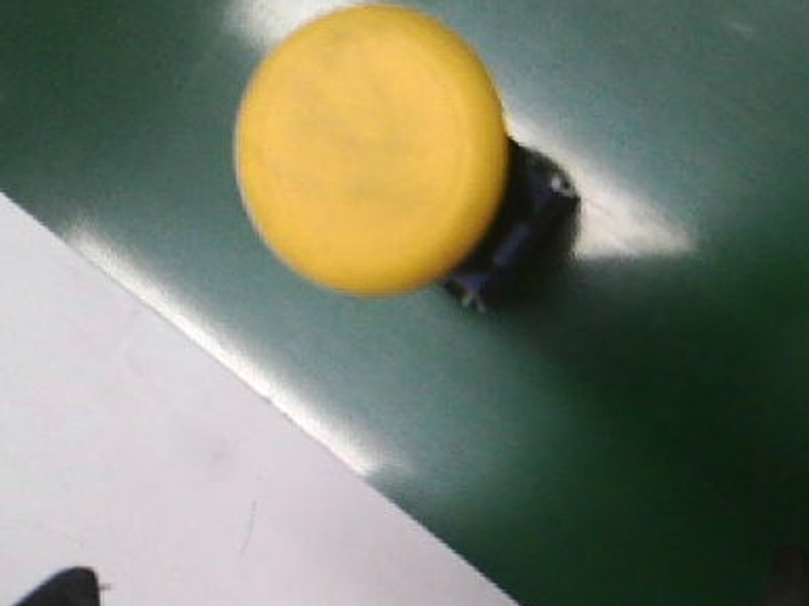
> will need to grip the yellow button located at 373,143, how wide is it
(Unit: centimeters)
approx. 3.5 centimeters
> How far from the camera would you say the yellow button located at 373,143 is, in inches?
approx. 5.1 inches
